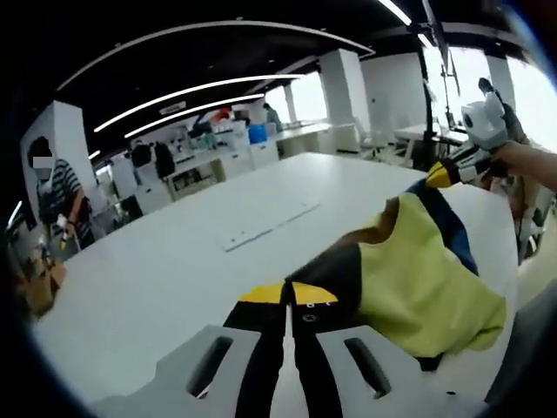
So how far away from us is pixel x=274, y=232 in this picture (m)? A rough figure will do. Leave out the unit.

0.44

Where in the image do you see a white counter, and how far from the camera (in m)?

x=174, y=261, 0.40 meters

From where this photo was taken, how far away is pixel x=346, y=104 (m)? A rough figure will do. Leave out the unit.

3.47

